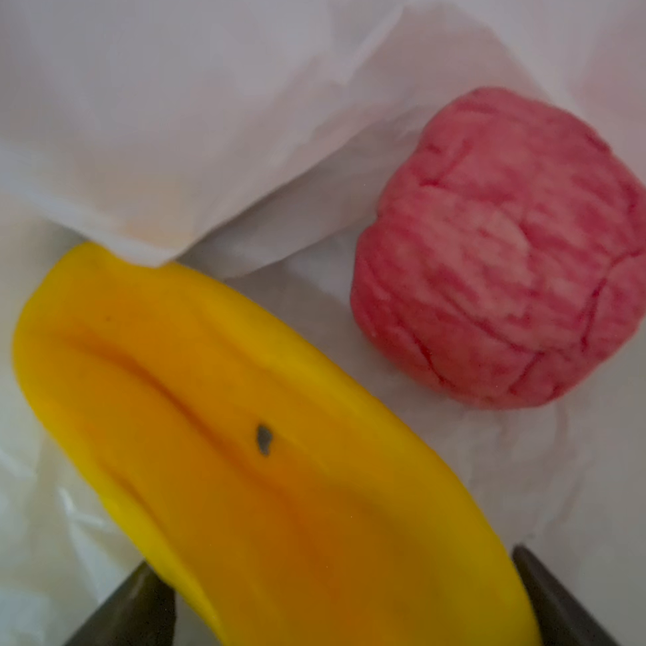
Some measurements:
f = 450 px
Supposing the image were spun a quarter turn twice, would the red-pink fruit near (508,246) lie to the left or right of the long yellow fruit near (265,449)? Format: JSON
Answer:
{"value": "left"}
If you listed the objects in the order a Hebrew reader scans a line, which comes last, the red-pink fruit near (508,246) or the long yellow fruit near (265,449)? Format: JSON
Answer:
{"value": "the long yellow fruit"}
